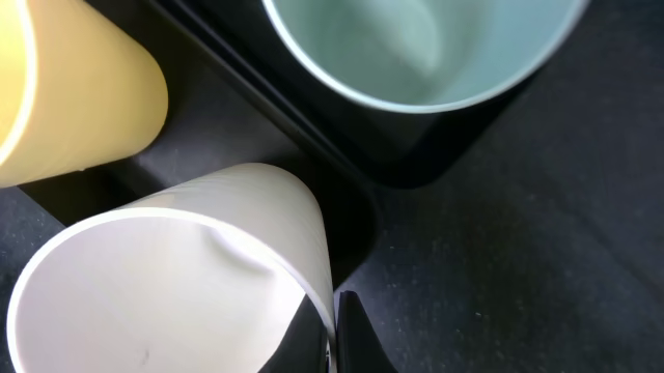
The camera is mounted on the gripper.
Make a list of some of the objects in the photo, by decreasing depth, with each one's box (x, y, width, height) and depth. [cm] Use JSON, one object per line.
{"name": "black plastic tray", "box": [150, 0, 377, 188], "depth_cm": 16.1}
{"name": "yellow cup", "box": [0, 0, 168, 188], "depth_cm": 8.9}

